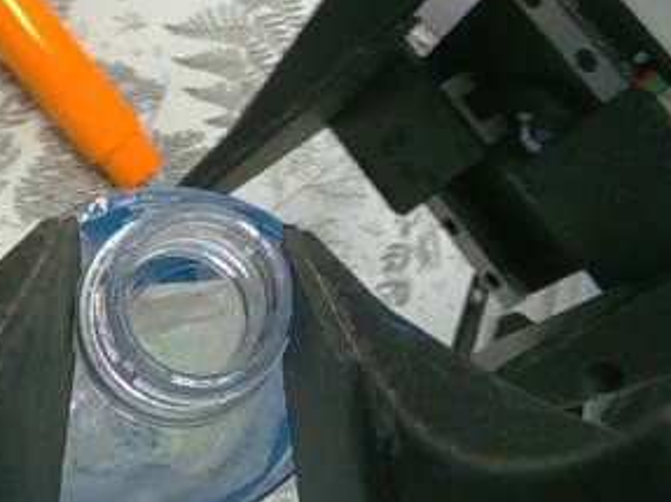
Estimate the true distance between pixel column 613, row 134 and pixel column 464, row 131. [mm]
Answer: Roughly 45 mm.
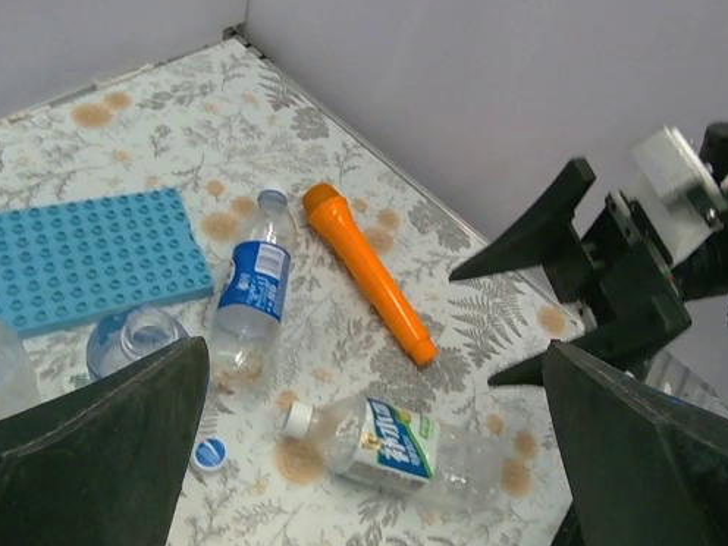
Estimate the true distance between pixel column 537, row 253 and pixel column 637, row 285. [mm]
Answer: Roughly 88 mm.
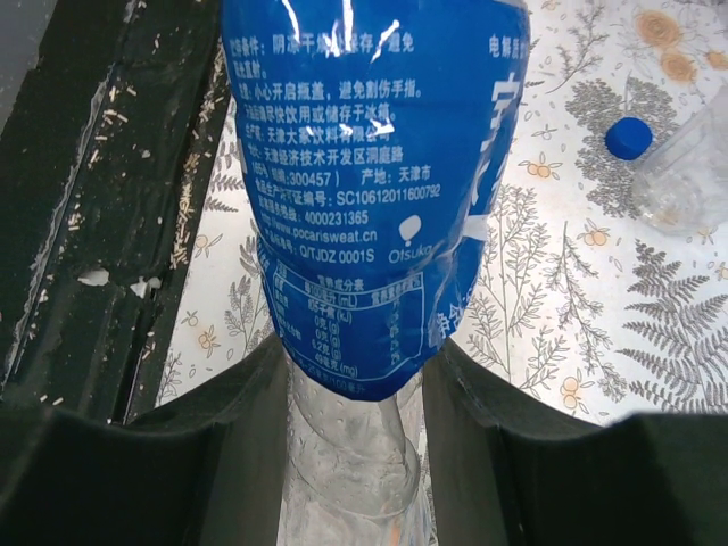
Estimate the true distance between pixel column 166, row 330 and pixel column 685, row 296. [mm]
Answer: Roughly 342 mm.
